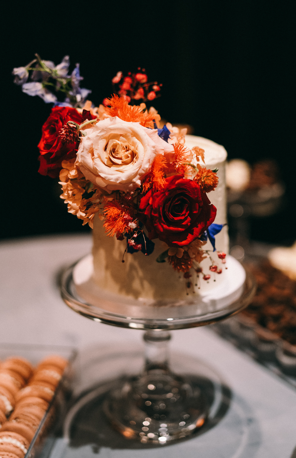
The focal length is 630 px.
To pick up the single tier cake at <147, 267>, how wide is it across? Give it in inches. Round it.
5 inches
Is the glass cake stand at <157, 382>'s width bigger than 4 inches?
yes
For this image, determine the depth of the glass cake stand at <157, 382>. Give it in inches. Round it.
30 inches
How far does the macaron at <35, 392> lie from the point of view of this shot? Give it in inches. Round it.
28 inches
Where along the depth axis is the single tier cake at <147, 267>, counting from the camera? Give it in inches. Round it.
25 inches
